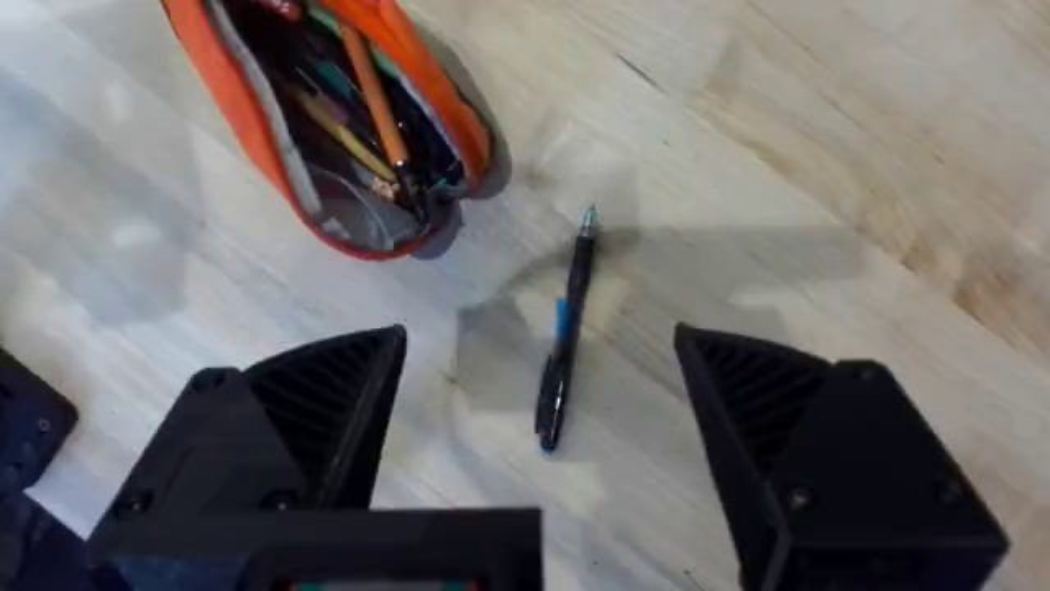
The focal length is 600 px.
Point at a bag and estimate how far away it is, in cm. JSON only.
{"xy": [328, 133], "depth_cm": 33.7}
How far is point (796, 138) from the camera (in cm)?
33.4
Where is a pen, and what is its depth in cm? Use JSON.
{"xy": [563, 335], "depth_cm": 34.7}
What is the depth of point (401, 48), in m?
0.261
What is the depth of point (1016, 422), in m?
0.334
